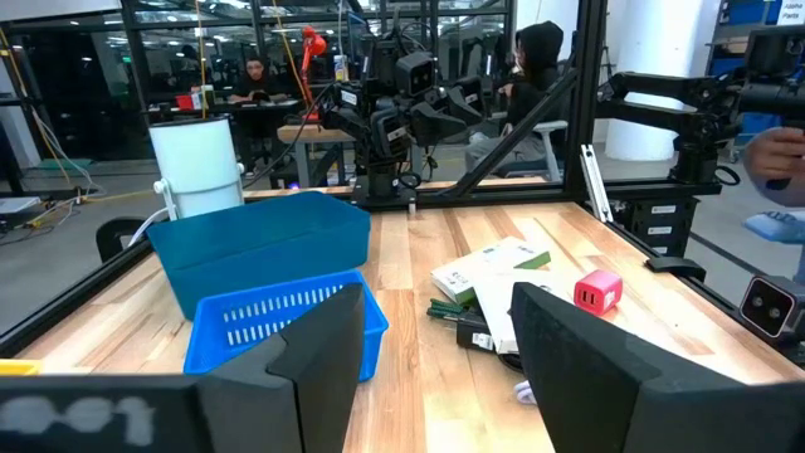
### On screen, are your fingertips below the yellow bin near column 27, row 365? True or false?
False.

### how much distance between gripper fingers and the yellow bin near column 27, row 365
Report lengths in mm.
358 millimeters.

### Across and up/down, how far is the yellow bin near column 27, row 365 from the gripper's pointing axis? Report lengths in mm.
Left: 292 millimeters / down: 142 millimeters.

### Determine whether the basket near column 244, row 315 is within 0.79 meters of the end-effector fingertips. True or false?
True.

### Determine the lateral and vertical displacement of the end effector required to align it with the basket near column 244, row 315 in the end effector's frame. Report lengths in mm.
Left: 166 millimeters / down: 155 millimeters.

